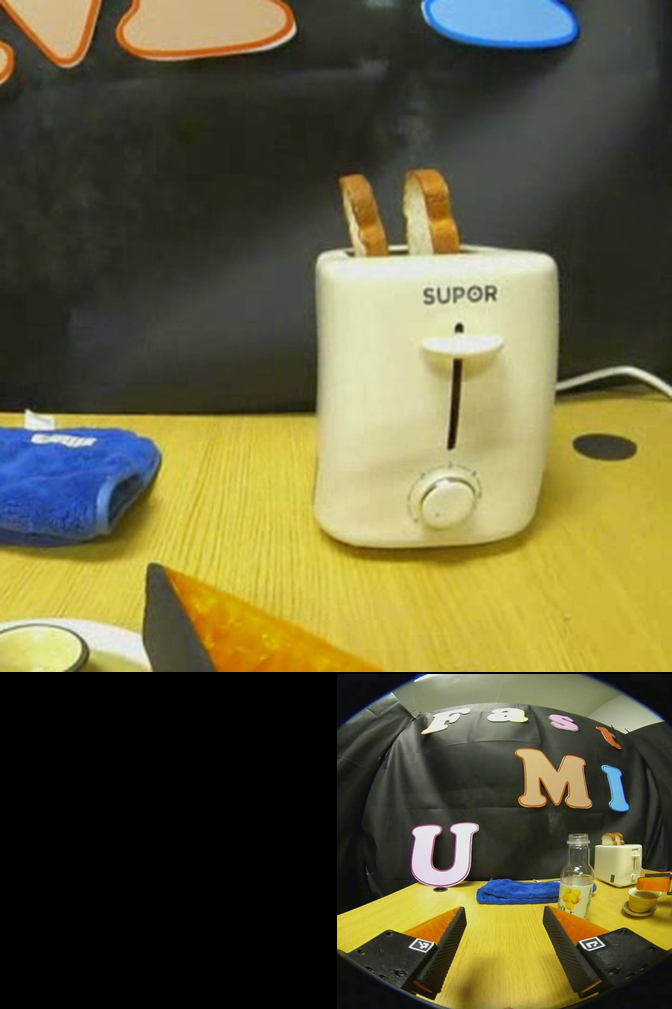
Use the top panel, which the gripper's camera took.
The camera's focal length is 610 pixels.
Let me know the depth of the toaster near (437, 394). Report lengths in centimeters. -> around 31.5 centimeters
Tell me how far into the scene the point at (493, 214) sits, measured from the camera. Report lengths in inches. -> around 23.4 inches
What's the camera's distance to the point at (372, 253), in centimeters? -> around 40.5 centimeters
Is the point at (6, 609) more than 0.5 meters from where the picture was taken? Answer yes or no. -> no
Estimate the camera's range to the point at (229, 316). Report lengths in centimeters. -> around 59.4 centimeters
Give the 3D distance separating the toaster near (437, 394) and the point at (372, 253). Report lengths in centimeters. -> around 13.4 centimeters
